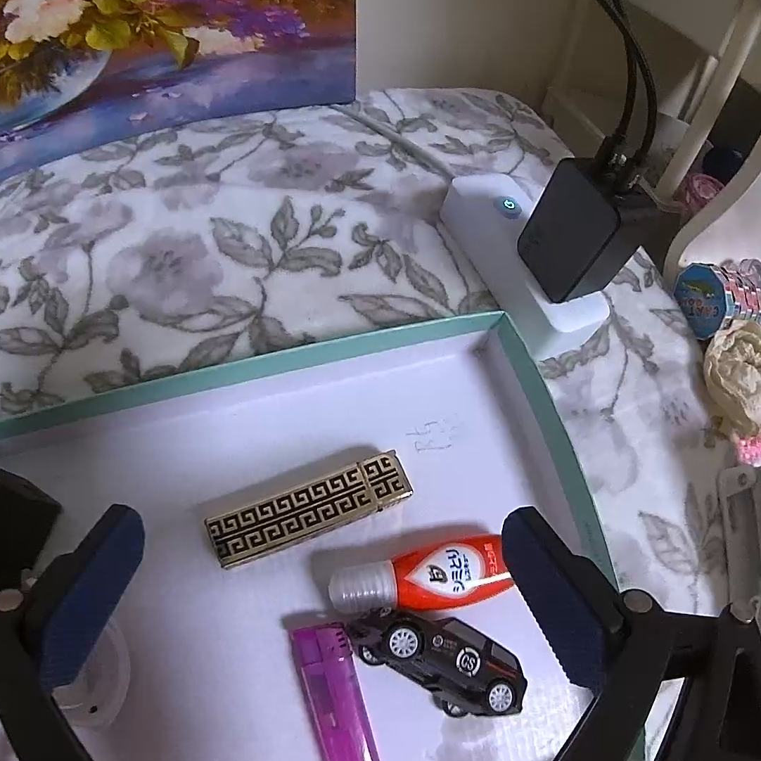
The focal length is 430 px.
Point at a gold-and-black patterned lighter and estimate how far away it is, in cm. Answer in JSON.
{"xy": [311, 520], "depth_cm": 15.9}
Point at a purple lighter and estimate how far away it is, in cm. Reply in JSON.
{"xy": [336, 702], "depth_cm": 13.1}
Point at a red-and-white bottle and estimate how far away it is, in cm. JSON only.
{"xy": [424, 576], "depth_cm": 14.3}
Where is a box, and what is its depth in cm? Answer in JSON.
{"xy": [241, 371], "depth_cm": 17.8}
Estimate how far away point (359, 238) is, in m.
0.244
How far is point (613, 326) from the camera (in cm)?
22.1
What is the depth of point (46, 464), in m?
0.179
